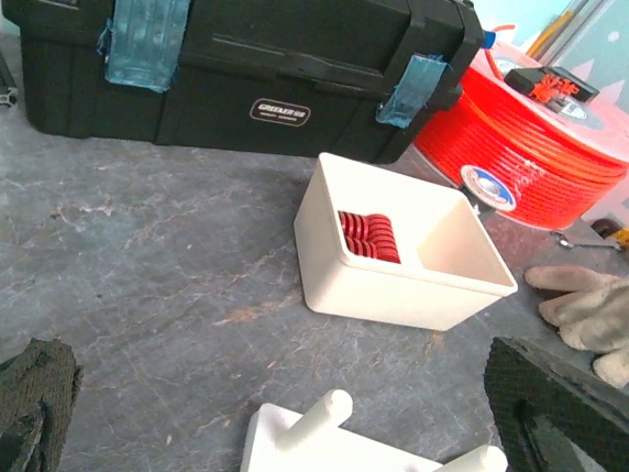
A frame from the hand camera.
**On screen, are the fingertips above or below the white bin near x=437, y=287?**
Below.

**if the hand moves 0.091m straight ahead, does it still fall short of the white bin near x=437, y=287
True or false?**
True.

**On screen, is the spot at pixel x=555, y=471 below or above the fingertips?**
Below.

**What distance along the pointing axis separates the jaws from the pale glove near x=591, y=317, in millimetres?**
Approx. 258mm.

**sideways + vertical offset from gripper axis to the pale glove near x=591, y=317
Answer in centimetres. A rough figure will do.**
29cm right and 18cm down.

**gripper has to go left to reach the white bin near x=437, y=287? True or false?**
False.

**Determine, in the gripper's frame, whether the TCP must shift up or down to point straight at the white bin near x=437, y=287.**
Down.

